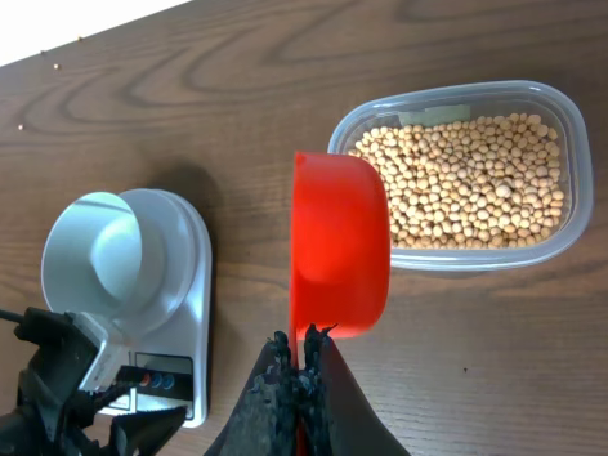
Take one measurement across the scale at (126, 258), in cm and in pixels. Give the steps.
Actual span ≈ 14.3 cm
Edges: (47, 304), (208, 309)
Apparent span = √((208 − 47)² + (309 − 304)²) = 161 px
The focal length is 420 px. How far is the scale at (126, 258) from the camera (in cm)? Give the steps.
Depth = focal length × actual span / apparent span = 420 × 14.3 / 161 = 37.3 cm
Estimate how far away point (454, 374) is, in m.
0.31
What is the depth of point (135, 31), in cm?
52.3
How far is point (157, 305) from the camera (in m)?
0.38
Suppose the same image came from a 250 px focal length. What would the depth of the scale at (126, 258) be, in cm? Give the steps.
Depth = focal length × actual span / apparent span = 250 × 14.3 / 161 = 22.2 cm
